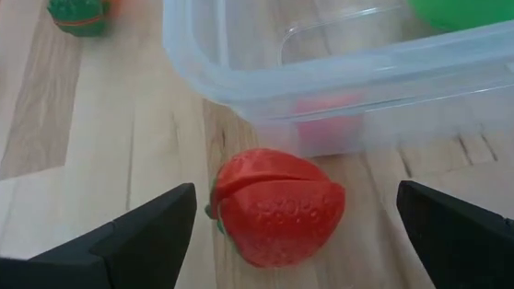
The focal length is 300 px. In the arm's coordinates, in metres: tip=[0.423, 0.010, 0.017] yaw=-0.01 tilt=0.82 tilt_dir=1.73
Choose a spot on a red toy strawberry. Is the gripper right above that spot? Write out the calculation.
Red toy strawberry: pixel (277, 208)
Spot straight below the gripper: (298, 193)
Gap right in the image ~ -0.006 m
Gap up in the image ~ -0.007 m
Image right, in the arm's axes = (cos(yaw), sin(yaw)) = (cos(-0.01), sin(-0.01)) = (1.000, -0.010)
Image up, in the arm's axes = (-sin(yaw), cos(yaw)) = (0.010, 1.000)
Move = gap right * image right + gap up * image up = -0.006 * (1.000, -0.010) + (-0.007) * (0.010, 1.000) = (-0.006, -0.007) m
Target = tip + move = (0.423, 0.010) + (-0.006, -0.007) = (0.417, 0.003) m
Distance to move = sqrt((-0.006)**2 + (-0.007)**2) = 0.009 m
Lined up (within 0.02 m)? 0.009 < 0.02, so yes
